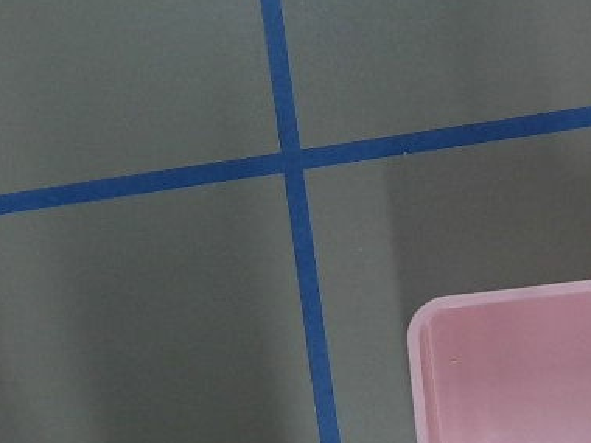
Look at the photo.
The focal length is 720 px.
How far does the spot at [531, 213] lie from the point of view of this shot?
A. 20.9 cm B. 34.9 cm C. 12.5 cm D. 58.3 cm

B

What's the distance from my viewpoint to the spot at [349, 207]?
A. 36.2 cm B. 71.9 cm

A

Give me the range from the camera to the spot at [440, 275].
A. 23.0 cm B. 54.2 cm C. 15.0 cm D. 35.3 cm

D

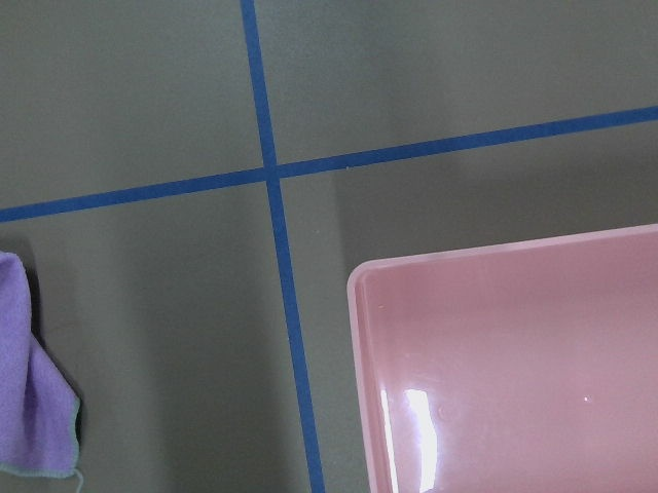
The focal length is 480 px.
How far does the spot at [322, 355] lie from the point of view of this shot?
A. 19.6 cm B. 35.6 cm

B

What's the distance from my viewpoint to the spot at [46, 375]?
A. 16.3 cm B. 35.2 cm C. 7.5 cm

B

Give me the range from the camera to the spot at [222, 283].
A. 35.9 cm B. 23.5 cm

A

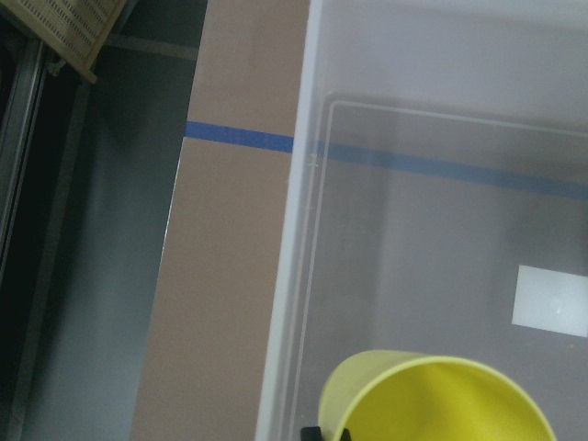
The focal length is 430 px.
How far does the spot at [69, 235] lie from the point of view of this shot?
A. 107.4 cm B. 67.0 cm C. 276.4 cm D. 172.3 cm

A

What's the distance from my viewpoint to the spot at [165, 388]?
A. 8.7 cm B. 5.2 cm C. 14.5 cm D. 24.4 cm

D

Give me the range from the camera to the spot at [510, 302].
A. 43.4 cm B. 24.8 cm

B

